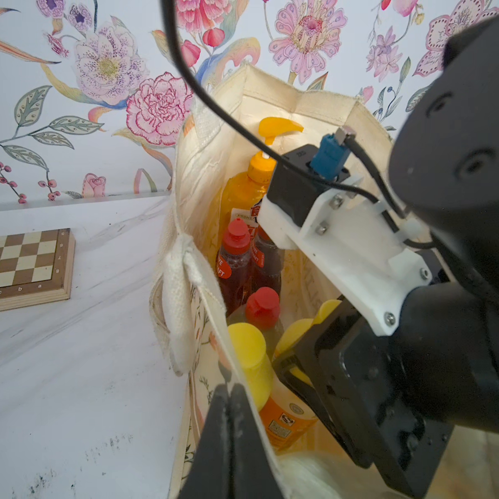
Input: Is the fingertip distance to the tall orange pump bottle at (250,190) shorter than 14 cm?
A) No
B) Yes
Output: A) No
